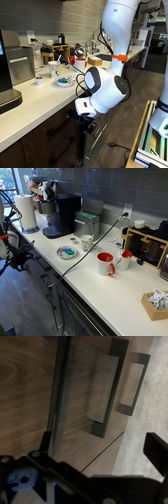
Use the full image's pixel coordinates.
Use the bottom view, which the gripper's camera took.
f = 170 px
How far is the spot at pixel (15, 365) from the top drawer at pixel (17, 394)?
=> 30 millimetres
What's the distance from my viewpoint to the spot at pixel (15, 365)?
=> 163 millimetres
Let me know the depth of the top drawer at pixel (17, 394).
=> 176 millimetres
